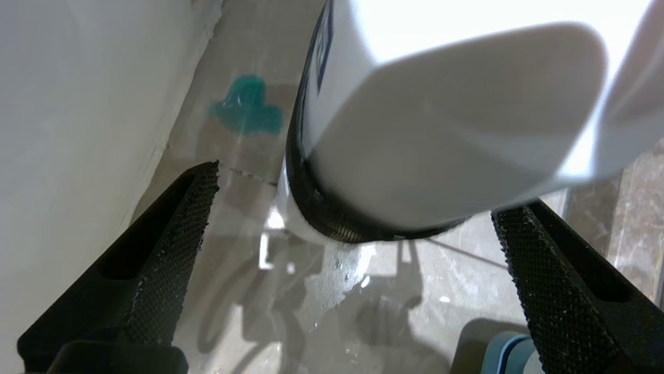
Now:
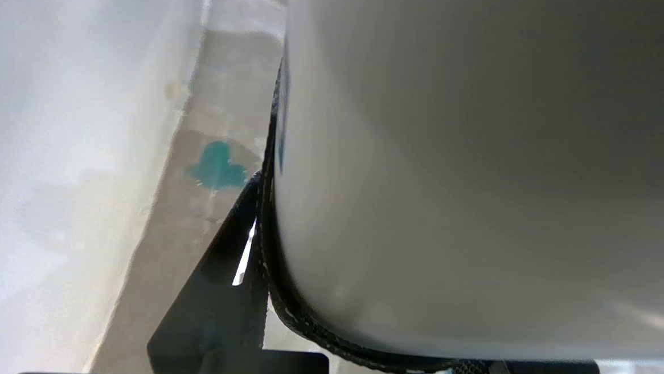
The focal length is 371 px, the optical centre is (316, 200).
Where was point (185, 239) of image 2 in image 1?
hidden
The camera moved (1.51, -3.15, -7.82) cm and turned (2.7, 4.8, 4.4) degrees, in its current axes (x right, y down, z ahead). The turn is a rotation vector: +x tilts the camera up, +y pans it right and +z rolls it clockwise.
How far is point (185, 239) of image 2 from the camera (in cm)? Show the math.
In image 1: hidden, so can't triangulate
Estimated depth ≈ 30.6 cm
